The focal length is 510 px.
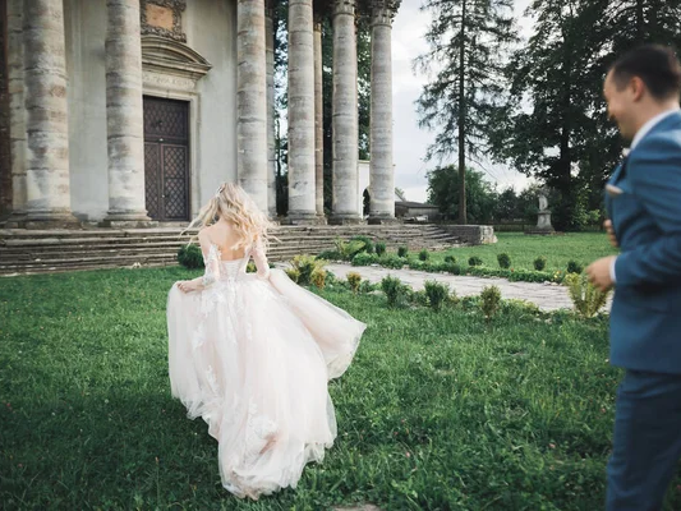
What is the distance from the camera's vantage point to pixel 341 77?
920 inches

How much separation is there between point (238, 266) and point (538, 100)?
39.5 metres

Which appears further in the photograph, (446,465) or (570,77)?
(570,77)

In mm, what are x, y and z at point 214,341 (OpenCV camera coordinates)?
(-969, 661, 3952)

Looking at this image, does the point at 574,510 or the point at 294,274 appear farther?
the point at 294,274

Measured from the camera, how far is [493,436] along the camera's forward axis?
3.74m

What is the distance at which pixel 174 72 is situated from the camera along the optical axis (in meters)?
21.1

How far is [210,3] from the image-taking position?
2225 cm

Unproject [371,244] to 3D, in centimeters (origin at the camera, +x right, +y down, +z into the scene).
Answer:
(107, -38, 1788)

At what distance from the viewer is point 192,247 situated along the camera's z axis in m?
14.7

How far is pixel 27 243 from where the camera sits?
45.6 ft

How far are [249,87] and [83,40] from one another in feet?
20.1

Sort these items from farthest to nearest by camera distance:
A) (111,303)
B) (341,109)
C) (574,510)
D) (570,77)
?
(570,77)
(341,109)
(111,303)
(574,510)

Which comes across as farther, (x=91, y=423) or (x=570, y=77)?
(x=570, y=77)

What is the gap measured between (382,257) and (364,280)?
15.9 ft

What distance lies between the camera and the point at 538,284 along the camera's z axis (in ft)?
38.6

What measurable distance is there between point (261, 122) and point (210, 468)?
17.8m

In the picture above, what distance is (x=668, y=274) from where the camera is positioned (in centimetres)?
178

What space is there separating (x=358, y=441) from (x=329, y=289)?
22.9 ft

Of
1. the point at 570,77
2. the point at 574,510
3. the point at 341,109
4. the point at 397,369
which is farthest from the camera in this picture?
the point at 570,77

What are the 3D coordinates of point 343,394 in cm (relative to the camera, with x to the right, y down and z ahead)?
(2, 126, 468)

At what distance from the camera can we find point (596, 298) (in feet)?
24.1

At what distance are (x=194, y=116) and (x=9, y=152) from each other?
695 cm
